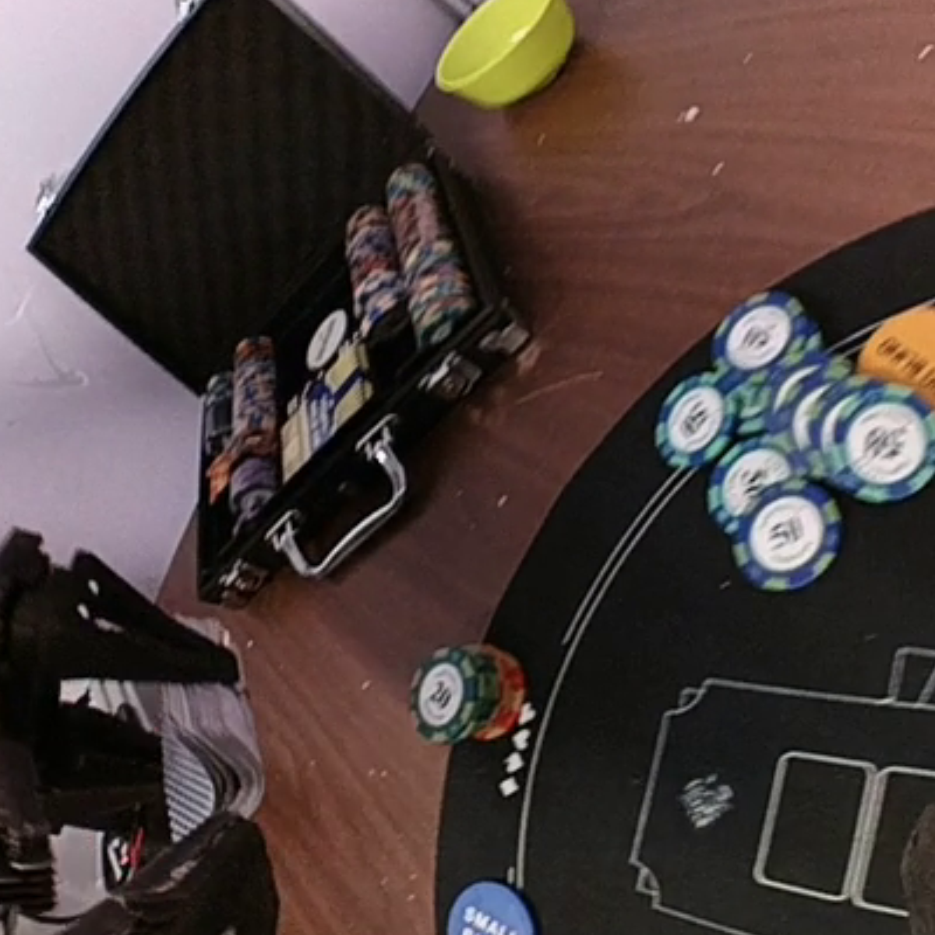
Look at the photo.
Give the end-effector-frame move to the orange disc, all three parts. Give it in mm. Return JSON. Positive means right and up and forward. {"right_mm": 126, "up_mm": 12, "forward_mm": 196}
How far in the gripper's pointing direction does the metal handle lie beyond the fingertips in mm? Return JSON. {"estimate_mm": 334}
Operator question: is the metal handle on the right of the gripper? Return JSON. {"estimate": false}
